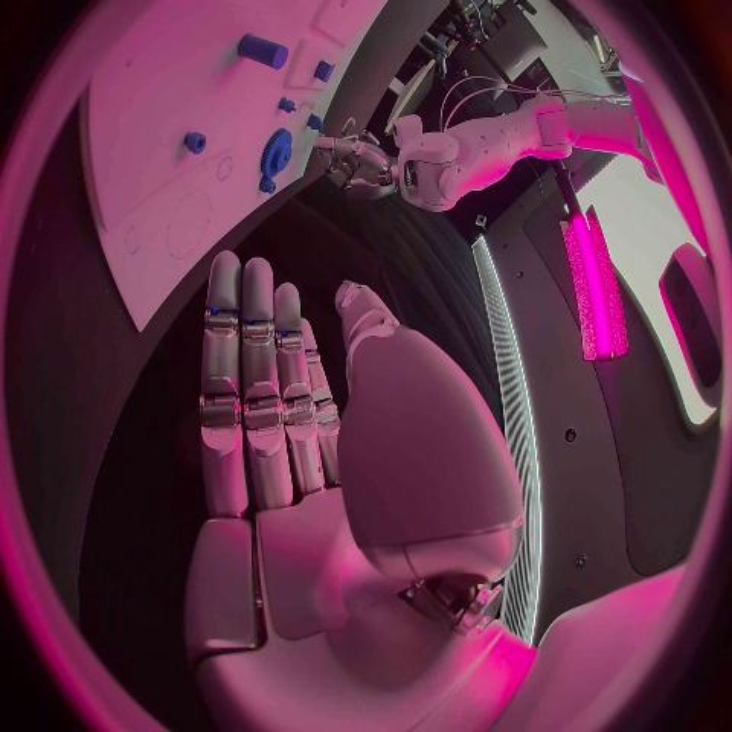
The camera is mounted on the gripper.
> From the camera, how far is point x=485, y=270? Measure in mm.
2149 millimetres
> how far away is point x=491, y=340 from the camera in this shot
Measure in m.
1.749 metres
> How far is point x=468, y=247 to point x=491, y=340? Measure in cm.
129.2 centimetres
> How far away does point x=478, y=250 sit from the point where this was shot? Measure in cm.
237.4 centimetres
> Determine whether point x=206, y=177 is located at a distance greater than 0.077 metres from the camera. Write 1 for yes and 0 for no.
1
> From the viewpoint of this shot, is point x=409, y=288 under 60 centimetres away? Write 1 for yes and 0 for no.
0
